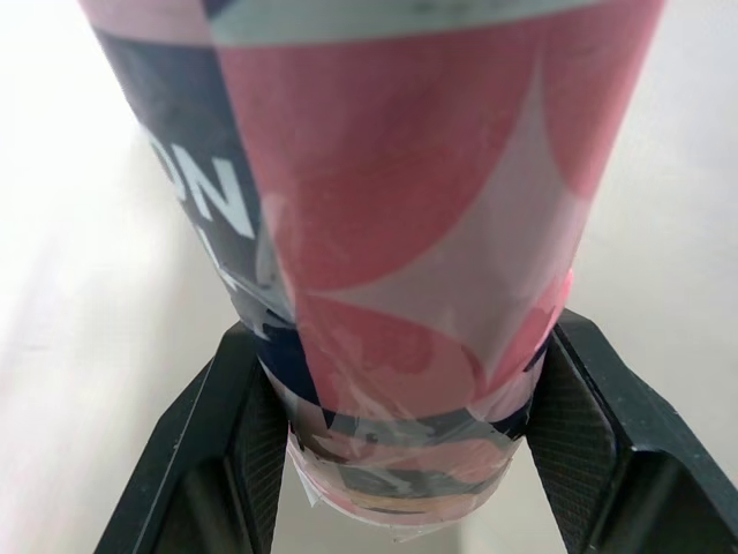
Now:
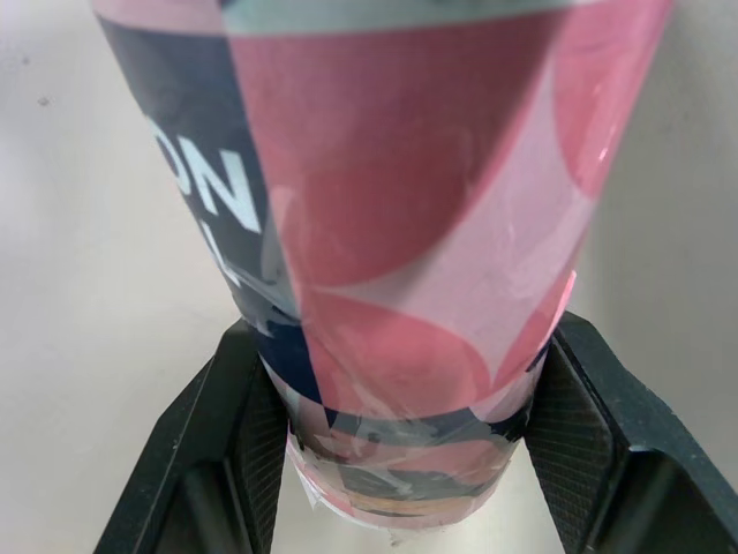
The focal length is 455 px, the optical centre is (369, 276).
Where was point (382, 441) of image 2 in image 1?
moved
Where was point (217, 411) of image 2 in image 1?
on the gripper
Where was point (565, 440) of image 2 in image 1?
on the gripper
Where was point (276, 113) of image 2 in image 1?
moved
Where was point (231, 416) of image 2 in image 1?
on the gripper
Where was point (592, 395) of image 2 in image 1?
on the gripper
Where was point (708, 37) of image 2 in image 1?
out of view
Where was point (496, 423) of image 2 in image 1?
on the gripper
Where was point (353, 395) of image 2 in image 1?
moved
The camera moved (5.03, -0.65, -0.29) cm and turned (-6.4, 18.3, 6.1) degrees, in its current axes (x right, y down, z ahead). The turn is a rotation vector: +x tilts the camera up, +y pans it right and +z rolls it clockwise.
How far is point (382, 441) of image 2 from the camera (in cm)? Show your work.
Match in image 1: it moved, so can't triangulate
Estimated depth ≈ 6.3 cm
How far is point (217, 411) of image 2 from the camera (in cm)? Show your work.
Match in image 1: it moves with the camera, so can't triangulate
Estimated depth ≈ 6.2 cm
